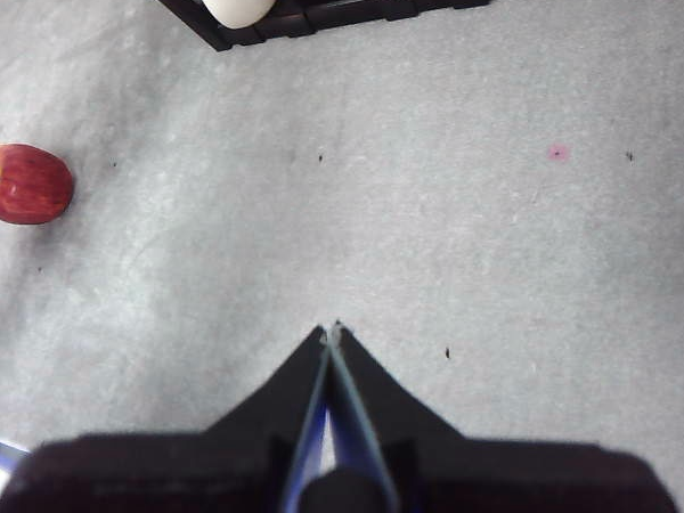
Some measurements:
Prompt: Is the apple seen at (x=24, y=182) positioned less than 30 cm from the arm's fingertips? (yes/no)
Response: No

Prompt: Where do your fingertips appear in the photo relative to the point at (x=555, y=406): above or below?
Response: Above

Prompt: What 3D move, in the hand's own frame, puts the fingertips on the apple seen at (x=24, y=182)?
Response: 26.7 cm left; 4.4 cm down; 31.6 cm forward

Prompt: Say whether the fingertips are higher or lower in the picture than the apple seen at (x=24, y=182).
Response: Lower

